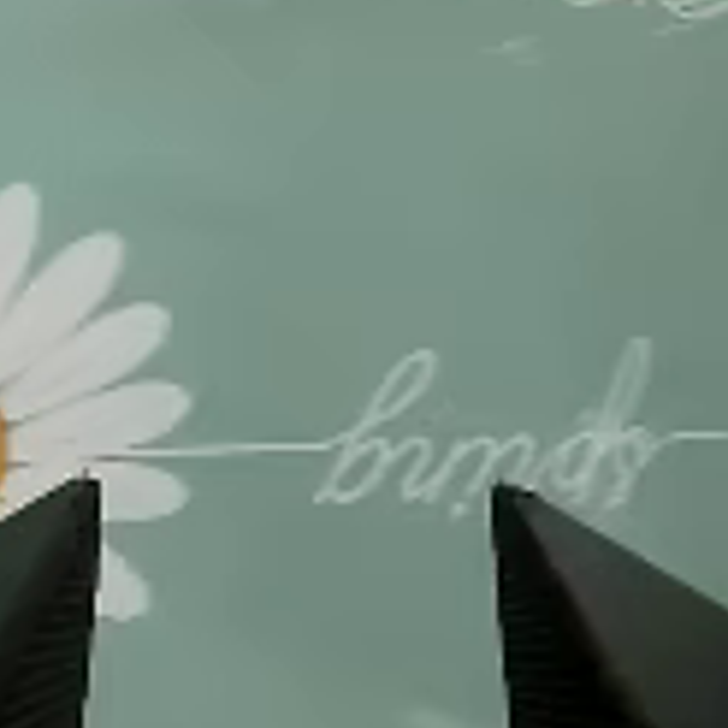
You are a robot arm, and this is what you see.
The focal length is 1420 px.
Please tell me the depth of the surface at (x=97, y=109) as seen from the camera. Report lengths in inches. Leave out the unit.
11.8

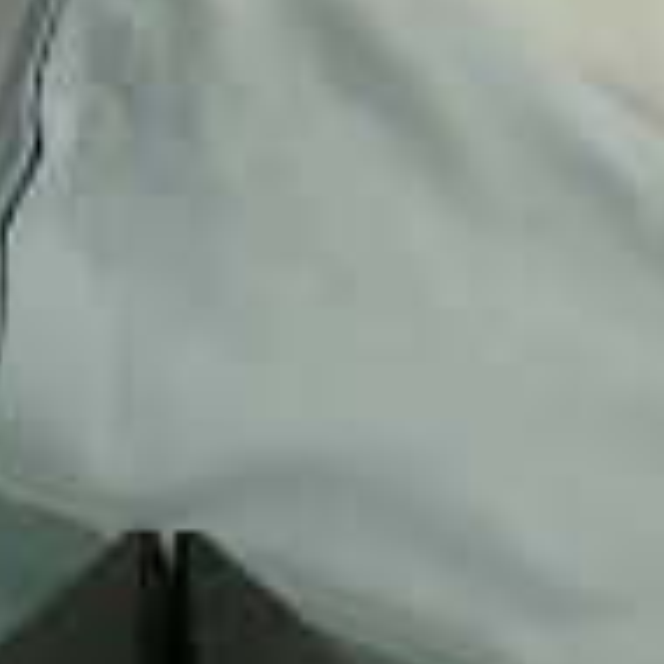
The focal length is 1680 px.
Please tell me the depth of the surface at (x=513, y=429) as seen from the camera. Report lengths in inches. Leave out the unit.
18.2

